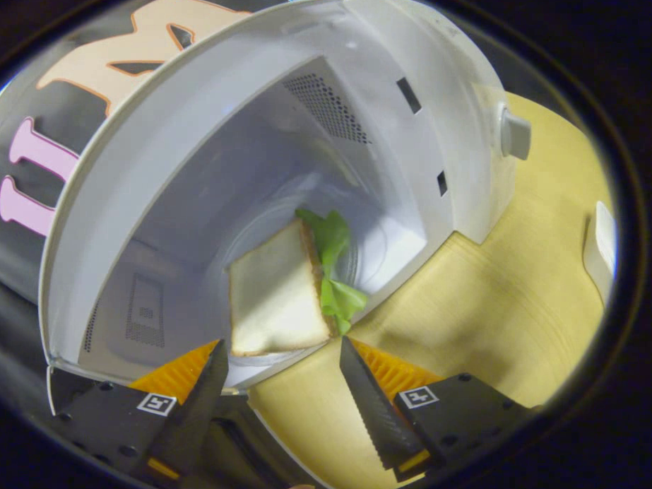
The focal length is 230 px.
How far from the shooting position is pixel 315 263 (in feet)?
0.615

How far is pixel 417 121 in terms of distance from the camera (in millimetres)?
100

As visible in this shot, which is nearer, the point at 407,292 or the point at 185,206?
the point at 407,292

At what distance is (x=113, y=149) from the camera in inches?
1.51

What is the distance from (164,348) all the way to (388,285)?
0.234 metres

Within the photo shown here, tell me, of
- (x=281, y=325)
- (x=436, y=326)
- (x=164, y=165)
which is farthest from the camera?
(x=436, y=326)

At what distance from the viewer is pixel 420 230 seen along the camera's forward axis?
18.2cm

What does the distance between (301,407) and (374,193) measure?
272mm

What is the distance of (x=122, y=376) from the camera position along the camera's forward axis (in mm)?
91

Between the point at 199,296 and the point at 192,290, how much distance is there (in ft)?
0.057

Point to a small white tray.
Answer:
[599,249]

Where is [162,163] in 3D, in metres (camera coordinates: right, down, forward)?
(-0.049, -0.030, 0.052)

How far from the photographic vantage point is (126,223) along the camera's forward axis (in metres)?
0.054

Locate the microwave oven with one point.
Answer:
(222, 126)

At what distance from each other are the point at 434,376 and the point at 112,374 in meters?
0.217

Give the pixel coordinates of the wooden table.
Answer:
(504, 295)

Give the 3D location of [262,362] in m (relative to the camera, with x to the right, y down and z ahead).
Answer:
(-0.060, 0.141, 0.200)

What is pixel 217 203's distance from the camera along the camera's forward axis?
0.290 meters

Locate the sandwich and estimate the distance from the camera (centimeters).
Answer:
(277,298), 18.4 centimeters

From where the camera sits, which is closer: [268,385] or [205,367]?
[205,367]

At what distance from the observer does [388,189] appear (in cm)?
16.5
